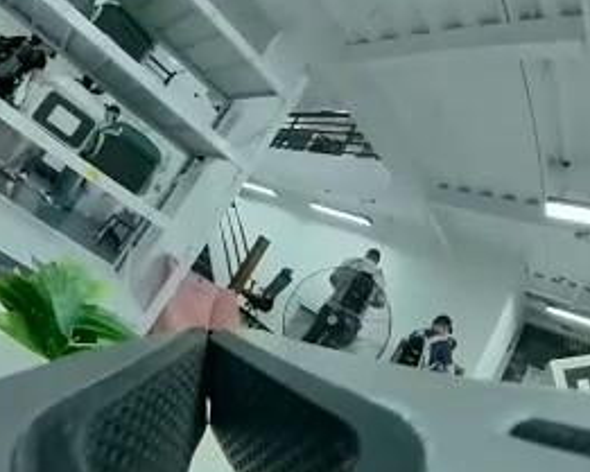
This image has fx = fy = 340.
**Question:** checking depth order, the spot at pixel (x=229, y=125) or the plant at (x=55, y=306) nearer the camera? Use a full sentence.
**Answer:** Between the spot at pixel (x=229, y=125) and the plant at (x=55, y=306), the one that comes first in depth is the plant at (x=55, y=306).

**Question:** please estimate depth for the spot at pixel (x=66, y=32)
Use a full sentence.
**Answer:** Along the camera's viewing axis, the spot at pixel (x=66, y=32) is 0.97m out.

**Question:** I'd like the distance from the camera to the spot at pixel (x=435, y=59). Use a full sentence.
**Answer:** The spot at pixel (x=435, y=59) lies at roughly 1.94m from the camera.

**Question:** how far away is the spot at pixel (x=478, y=132) from the camera in this shot
Use a full sentence.
**Answer:** The picture puts the spot at pixel (x=478, y=132) at a depth of 2.64m.

**Question:** What distance is the spot at pixel (x=401, y=206) from the camera at? Use a full sentence.
**Answer:** The distance from the camera to the spot at pixel (x=401, y=206) is 4.84m.

**Question:** how much deeper in the frame is the spot at pixel (x=471, y=272) than the spot at pixel (x=274, y=66)
Use a full sentence.
**Answer:** Compared with the spot at pixel (x=274, y=66), the spot at pixel (x=471, y=272) is farther from the lens by 2.37m.

**Question:** Please give distance of the spot at pixel (x=478, y=132) from the plant at (x=55, y=306). Use a full sentence.
**Answer:** The distance of the spot at pixel (x=478, y=132) from the plant at (x=55, y=306) is about 3.04m.

